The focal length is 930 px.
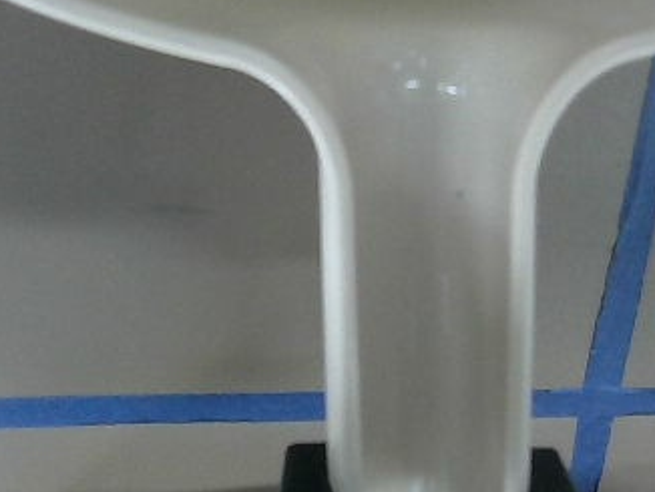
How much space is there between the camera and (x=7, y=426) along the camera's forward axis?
24.0 centimetres

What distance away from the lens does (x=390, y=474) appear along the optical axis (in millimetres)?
141

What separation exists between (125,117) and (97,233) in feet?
0.097

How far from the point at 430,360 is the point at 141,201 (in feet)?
0.336

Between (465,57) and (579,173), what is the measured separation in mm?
94

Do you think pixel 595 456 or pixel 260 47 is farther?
pixel 595 456

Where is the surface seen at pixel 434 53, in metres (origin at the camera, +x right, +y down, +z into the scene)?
(0.016, -0.028, 0.139)

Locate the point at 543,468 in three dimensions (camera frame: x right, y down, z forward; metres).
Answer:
(0.033, 0.034, 0.139)

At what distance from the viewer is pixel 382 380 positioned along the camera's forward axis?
140 millimetres

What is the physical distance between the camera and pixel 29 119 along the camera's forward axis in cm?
21.0

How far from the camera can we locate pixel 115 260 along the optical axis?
0.738ft

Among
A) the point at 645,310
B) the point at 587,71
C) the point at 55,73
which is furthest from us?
the point at 645,310

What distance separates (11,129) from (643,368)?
169 mm

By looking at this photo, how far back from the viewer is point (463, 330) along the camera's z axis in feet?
0.458

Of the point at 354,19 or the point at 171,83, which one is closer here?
the point at 354,19

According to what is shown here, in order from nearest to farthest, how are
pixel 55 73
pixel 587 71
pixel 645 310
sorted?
pixel 587 71 → pixel 55 73 → pixel 645 310

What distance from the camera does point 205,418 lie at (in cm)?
24.3

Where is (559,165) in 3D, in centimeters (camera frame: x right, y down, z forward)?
(5.5, -1.9, 22.1)

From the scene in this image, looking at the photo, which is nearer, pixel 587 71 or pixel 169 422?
pixel 587 71

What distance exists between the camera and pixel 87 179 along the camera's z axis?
0.217 metres

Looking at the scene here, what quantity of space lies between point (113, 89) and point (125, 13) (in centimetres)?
8.0

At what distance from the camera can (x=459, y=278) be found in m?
0.139

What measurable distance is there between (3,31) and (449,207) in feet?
0.375
